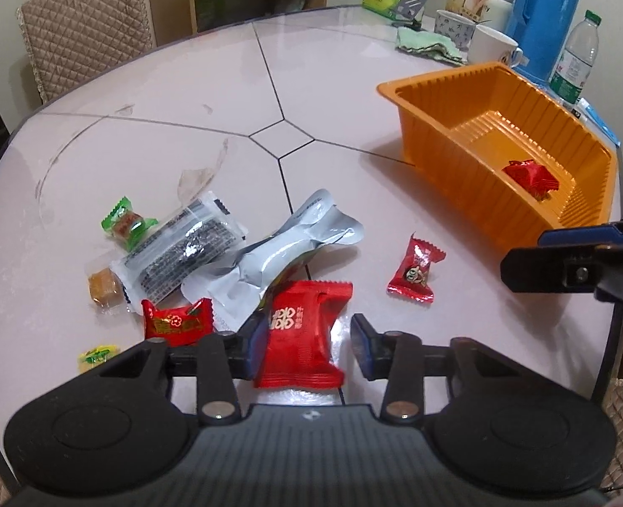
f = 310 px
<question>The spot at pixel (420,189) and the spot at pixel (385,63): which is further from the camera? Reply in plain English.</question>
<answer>The spot at pixel (385,63) is further away.</answer>
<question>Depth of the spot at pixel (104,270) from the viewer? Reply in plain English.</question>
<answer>The depth is 17.9 cm.</answer>
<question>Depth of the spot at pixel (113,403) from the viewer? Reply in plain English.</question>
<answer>Roughly 5.5 cm.</answer>
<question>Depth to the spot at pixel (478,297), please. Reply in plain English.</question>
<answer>Maybe 20.4 cm.</answer>
